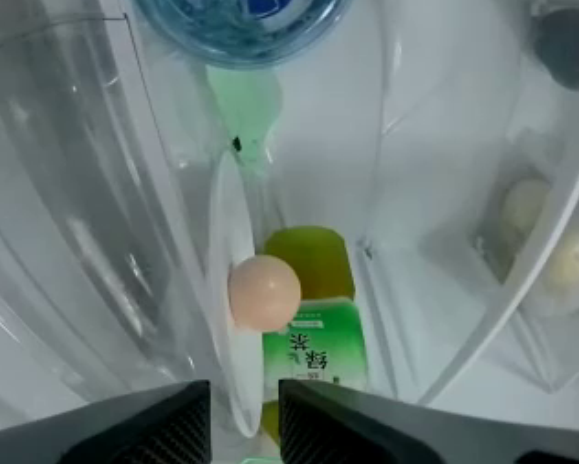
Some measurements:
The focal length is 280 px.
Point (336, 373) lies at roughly 202 millimeters from the camera.
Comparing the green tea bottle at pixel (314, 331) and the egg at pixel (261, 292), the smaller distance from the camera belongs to the egg.
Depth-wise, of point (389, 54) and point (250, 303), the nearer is point (250, 303).
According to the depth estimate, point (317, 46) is 297 millimeters from the camera.
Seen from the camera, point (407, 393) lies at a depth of 277 millimeters.
